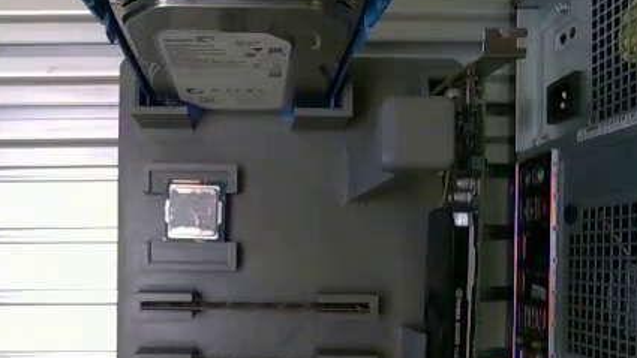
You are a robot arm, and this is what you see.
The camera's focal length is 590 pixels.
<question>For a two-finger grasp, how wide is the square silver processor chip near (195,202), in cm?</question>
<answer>3.4 cm</answer>
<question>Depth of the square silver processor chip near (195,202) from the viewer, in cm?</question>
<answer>35.6 cm</answer>
